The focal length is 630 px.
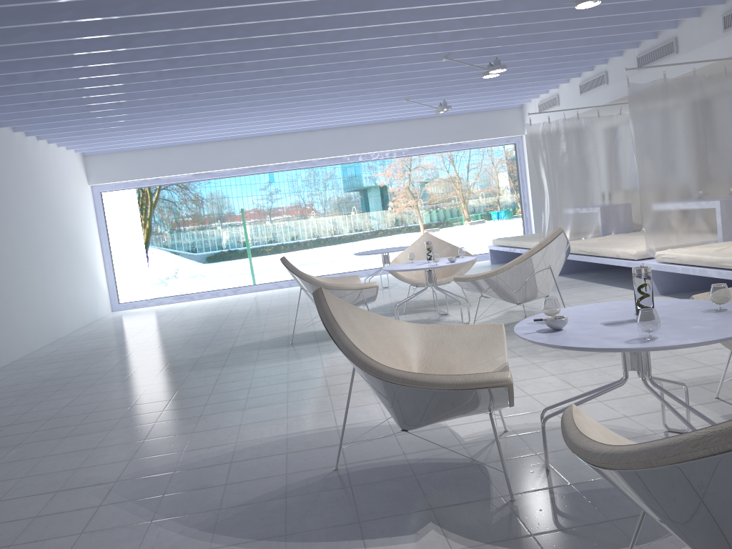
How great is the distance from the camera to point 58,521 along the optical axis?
2453 millimetres

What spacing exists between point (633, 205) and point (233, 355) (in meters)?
5.32

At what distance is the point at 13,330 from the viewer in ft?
21.6

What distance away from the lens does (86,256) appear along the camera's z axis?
921 centimetres

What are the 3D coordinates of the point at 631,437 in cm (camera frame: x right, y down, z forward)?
(107, 66, 256)

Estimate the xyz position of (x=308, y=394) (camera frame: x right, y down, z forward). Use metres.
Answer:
(-0.34, 0.72, 3.79)

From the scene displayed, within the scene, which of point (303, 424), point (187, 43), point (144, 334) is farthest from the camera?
point (144, 334)

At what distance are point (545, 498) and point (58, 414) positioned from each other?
10.6ft

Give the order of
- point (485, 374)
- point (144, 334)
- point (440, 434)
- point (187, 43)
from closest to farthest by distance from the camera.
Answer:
1. point (485, 374)
2. point (440, 434)
3. point (187, 43)
4. point (144, 334)

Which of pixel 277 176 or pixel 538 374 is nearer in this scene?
pixel 538 374

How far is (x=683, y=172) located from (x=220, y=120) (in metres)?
5.46

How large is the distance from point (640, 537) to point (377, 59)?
534cm

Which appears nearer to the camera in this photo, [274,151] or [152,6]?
[152,6]

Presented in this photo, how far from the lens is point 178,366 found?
513cm

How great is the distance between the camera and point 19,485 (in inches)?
114

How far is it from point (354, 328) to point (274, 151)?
7890 millimetres

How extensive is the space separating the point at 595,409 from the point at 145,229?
400 inches

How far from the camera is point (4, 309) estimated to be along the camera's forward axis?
643 centimetres

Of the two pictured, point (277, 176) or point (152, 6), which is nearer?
point (152, 6)

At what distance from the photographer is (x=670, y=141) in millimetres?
5524

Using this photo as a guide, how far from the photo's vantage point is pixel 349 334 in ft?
8.06

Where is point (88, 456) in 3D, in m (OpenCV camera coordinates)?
(-1.39, 0.91, 3.18)

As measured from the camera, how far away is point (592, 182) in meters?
7.76
